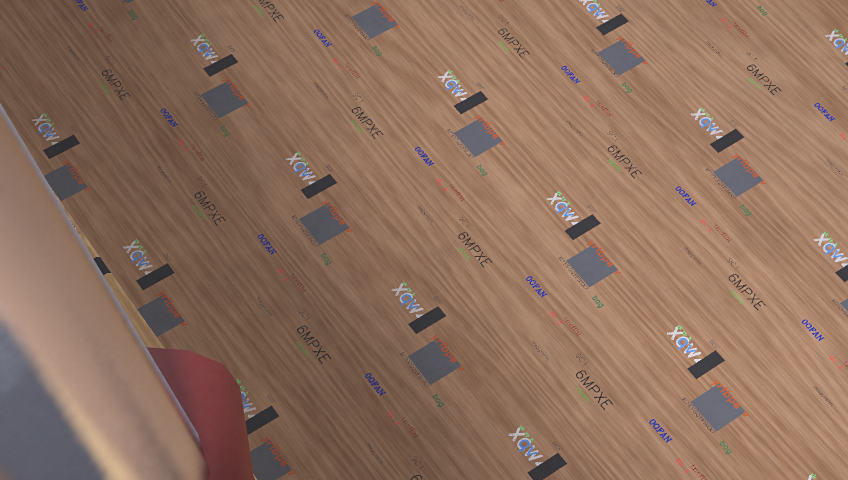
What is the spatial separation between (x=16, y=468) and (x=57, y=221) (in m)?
0.10

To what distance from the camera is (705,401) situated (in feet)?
5.21

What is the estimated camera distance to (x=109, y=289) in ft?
1.93

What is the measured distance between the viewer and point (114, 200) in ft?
5.58

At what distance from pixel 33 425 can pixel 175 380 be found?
150 mm

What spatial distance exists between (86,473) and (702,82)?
129.5 centimetres

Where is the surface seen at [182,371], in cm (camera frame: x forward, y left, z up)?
(71.0, 10.2, -5.5)

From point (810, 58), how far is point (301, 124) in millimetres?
554

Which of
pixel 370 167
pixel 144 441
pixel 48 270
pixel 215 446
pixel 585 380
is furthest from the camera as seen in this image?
pixel 370 167

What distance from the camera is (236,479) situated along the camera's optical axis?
70.1 cm

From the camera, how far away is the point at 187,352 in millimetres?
717

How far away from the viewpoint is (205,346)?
1.61 m

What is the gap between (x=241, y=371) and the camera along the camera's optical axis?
1595 mm

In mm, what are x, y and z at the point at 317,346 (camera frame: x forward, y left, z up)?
(1612, 102, -102)

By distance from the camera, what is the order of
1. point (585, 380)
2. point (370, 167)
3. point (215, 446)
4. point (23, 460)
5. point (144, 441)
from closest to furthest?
point (23, 460) < point (144, 441) < point (215, 446) < point (585, 380) < point (370, 167)

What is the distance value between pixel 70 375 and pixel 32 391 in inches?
0.56

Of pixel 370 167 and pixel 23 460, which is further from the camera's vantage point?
pixel 370 167

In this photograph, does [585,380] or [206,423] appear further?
[585,380]

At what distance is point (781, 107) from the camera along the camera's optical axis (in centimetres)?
178.1

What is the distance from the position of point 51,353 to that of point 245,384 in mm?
1056

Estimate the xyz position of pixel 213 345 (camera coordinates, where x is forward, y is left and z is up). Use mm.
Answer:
(1610, 201, -101)

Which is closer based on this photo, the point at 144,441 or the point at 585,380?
the point at 144,441

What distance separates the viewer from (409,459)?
1.55 metres
